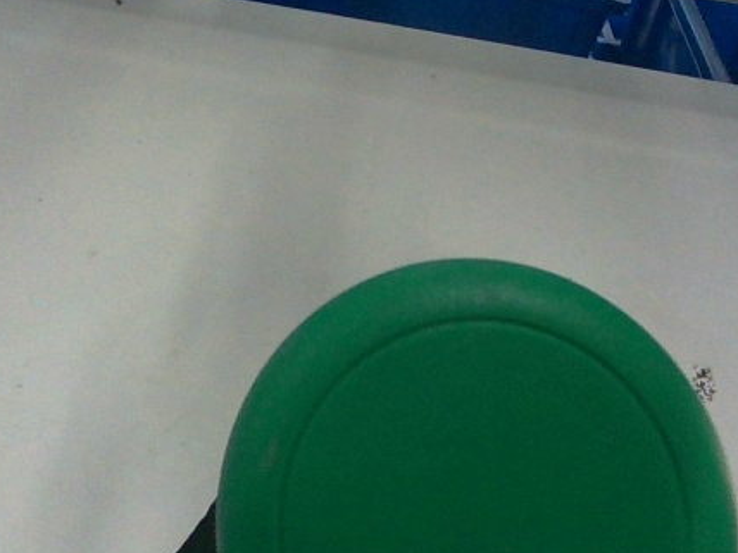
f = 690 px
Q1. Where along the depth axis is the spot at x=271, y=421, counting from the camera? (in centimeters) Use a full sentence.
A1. From the viewpoint of this photo, the spot at x=271, y=421 is 7.1 centimeters away.

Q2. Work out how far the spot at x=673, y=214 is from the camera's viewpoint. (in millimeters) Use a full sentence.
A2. Looking through the camera, the spot at x=673, y=214 is about 384 millimeters away.

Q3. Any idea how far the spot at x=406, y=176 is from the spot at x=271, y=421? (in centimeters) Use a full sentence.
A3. In the real scene, the spot at x=406, y=176 and the spot at x=271, y=421 are separated by 31.1 centimeters, point to point.

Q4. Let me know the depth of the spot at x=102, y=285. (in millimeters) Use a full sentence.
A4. From the lens, the spot at x=102, y=285 is about 309 millimeters away.

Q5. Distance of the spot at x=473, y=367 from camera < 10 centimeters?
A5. Yes.

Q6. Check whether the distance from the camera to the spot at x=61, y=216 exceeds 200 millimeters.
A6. Yes.

